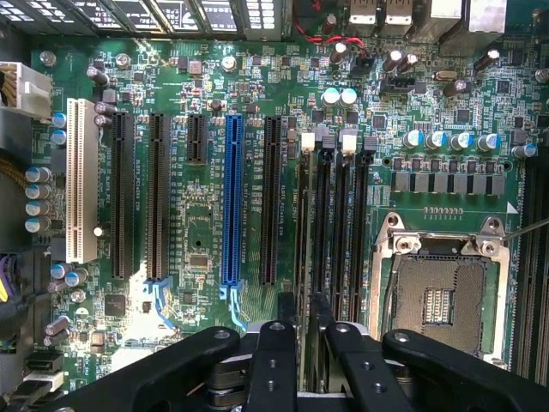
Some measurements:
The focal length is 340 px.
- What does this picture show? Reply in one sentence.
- It shows a green computer motherboard seen from above, with a black gripper reaching in from the bottom edge.
- Range to the surface at 143,174?
- About 0.184 m
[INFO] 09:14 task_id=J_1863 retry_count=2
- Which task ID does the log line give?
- J_1863
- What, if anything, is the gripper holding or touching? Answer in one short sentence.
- The gripper's fingers are at the memory slots, but it is unclear whether they are holding anything.
- At what distance from the camera does the socket at pixel 442,296 appear?
- About 0.185 m
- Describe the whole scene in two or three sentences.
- A green circuit board fills most of the view, with black, blue and off-white expansion slots on the left and an open metal-framed processor socket on the right. Long memory slots run between them, and small capacitors and chips are scattered across the board. Black gripper fingers come in from the bottom, and metal port housings and a vented panel line the top.
